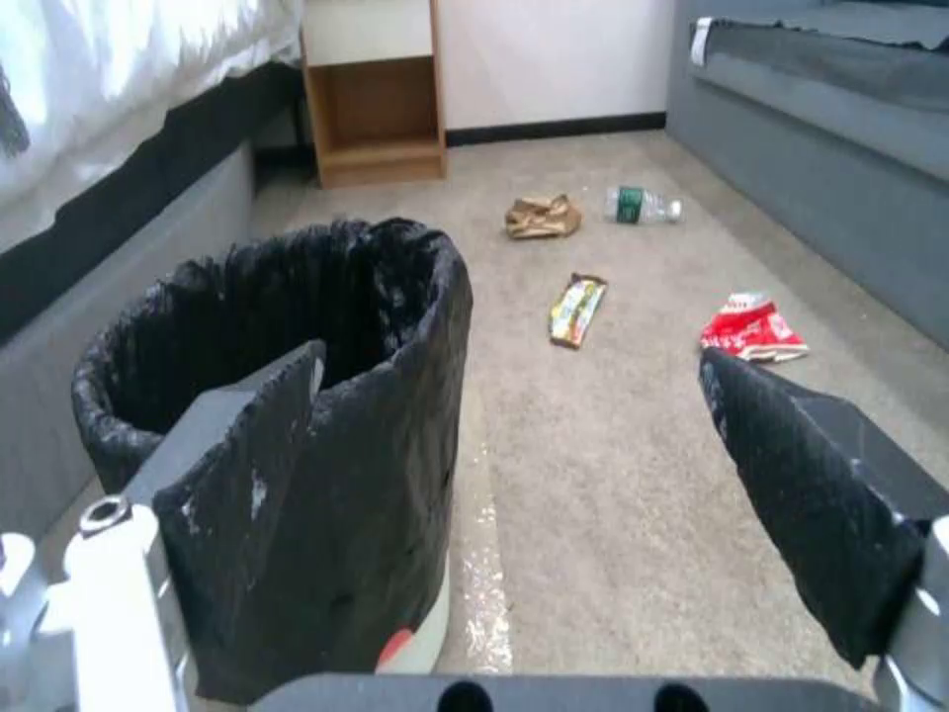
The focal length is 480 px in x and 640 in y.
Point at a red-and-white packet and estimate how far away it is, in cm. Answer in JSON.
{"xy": [752, 326], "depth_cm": 76.5}
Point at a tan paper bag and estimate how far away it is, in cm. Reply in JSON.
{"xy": [542, 217], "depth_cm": 112.2}
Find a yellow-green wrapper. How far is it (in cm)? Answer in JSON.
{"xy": [577, 309], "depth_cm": 87.9}
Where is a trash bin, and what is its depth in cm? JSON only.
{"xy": [386, 475], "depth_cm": 28.7}
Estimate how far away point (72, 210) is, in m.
0.591
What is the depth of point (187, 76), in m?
0.794
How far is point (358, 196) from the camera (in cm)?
142.2
